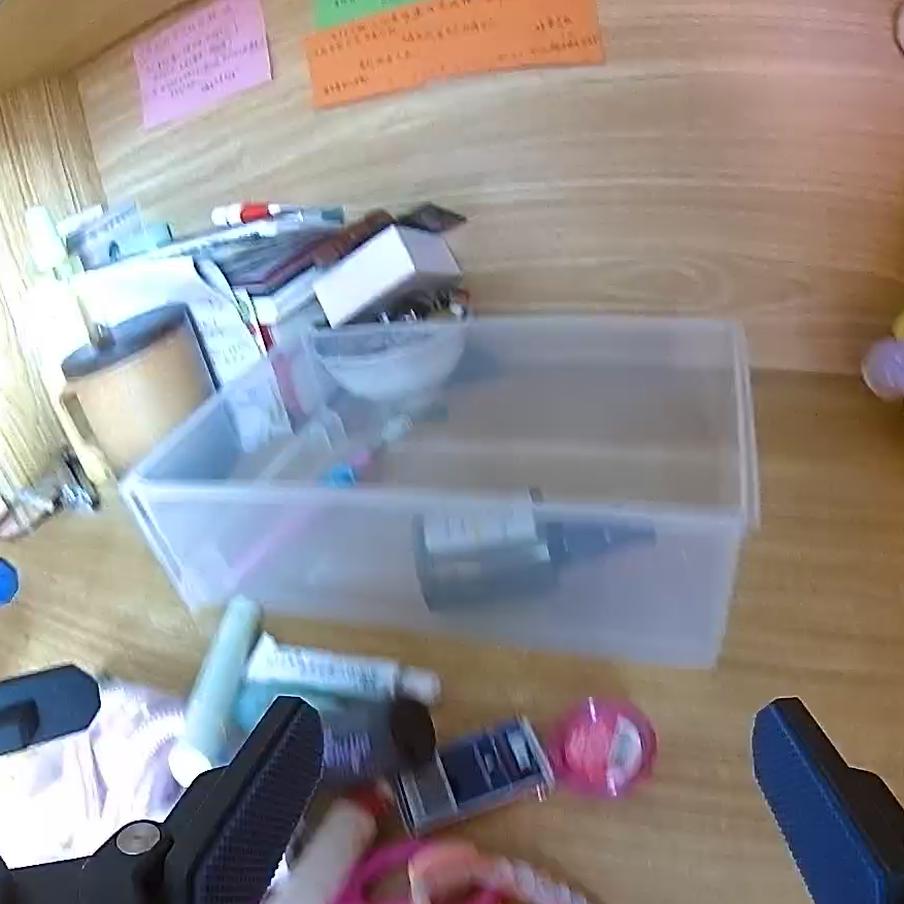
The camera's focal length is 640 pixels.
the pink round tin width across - 36 mm.
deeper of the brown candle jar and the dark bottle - The brown candle jar.
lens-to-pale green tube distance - 226 mm.
